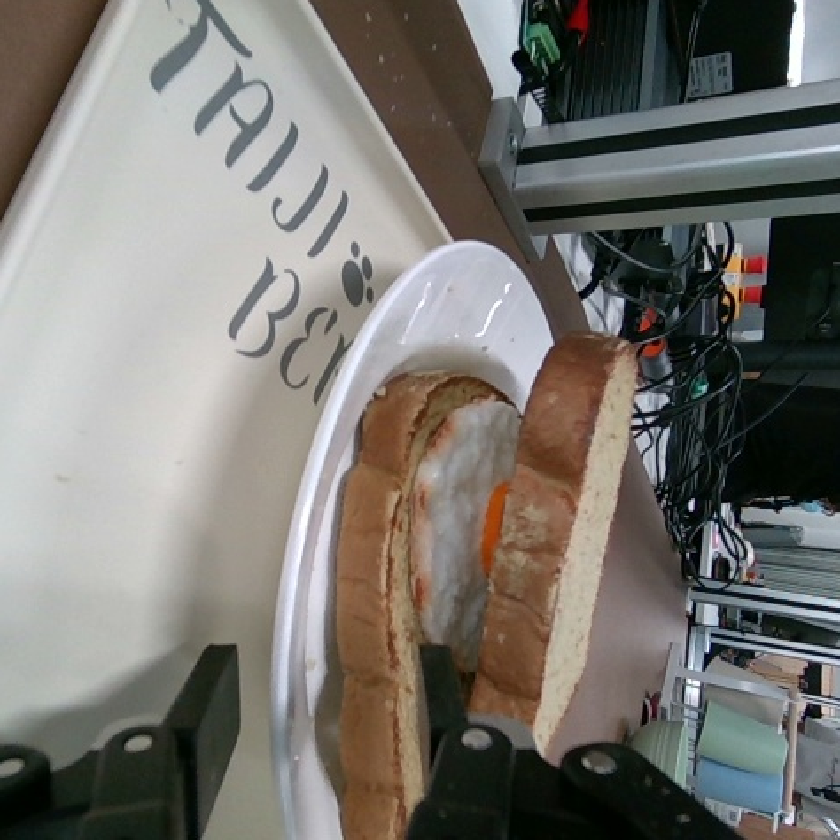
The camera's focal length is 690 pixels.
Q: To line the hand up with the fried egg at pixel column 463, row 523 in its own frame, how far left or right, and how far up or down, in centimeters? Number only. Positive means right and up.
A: 3.9, 2.7
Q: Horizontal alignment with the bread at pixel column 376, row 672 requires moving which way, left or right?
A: right
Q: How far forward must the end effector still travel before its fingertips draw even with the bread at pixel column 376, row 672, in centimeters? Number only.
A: 2.6
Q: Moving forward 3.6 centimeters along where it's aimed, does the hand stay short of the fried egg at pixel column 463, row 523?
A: yes
